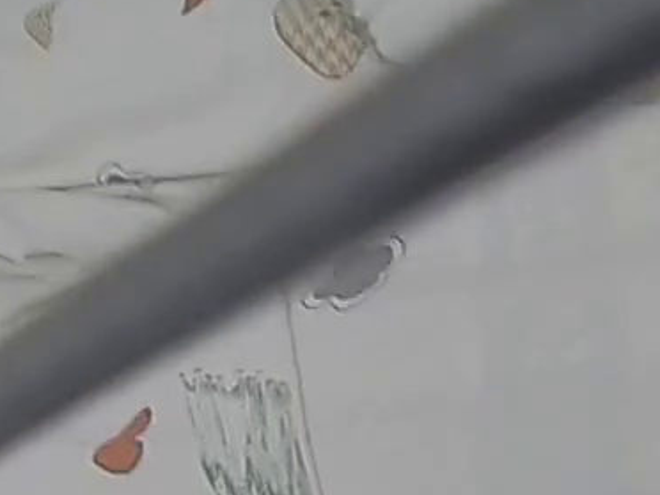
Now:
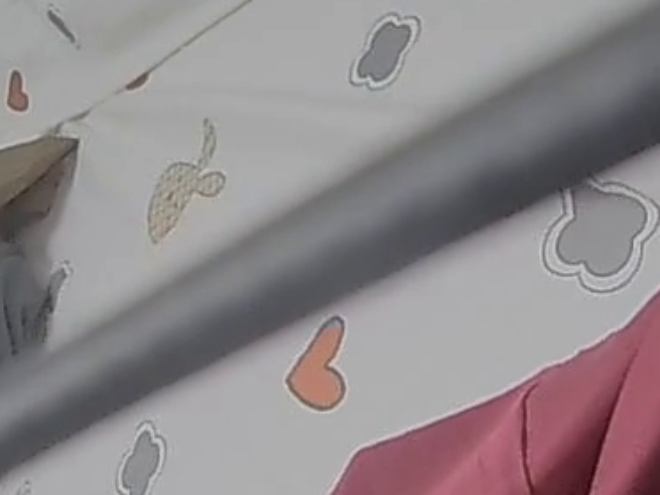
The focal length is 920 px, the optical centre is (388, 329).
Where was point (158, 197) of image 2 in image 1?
out of view
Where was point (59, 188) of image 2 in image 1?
out of view
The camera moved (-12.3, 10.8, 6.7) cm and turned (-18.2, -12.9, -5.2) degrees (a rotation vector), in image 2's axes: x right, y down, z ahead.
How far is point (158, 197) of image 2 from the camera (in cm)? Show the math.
Same point in image 1: out of view, so can't triangulate
Depth by eye ≈ 58.0 cm
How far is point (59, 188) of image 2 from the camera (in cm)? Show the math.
Same point in image 1: out of view, so can't triangulate
Depth by eye ≈ 73.6 cm
